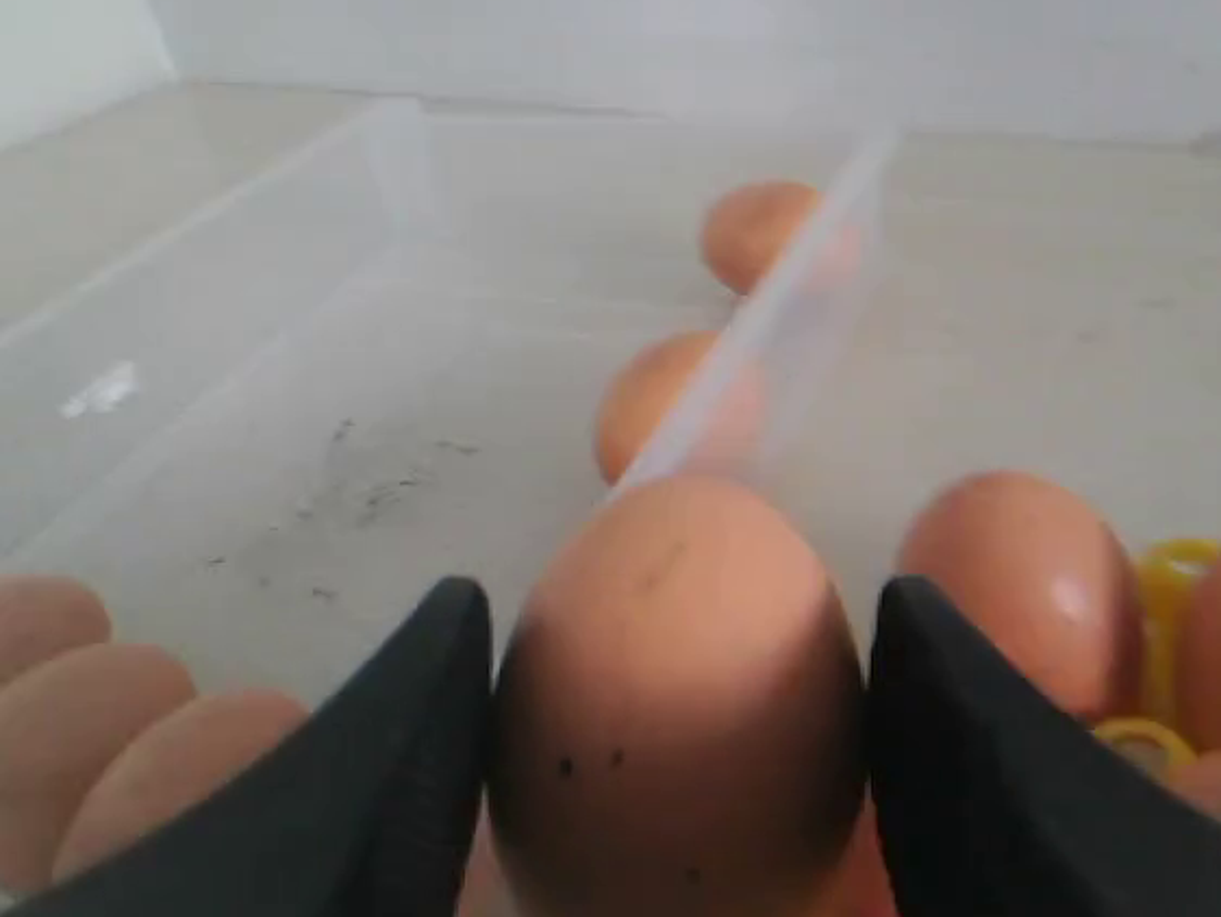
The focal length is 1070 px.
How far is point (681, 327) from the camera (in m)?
0.391
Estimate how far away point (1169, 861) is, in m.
0.067
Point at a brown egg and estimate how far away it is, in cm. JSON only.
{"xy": [678, 774], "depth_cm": 9.8}
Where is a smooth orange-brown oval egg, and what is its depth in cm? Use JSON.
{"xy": [220, 733], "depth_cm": 21.1}
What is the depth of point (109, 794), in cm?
19.7
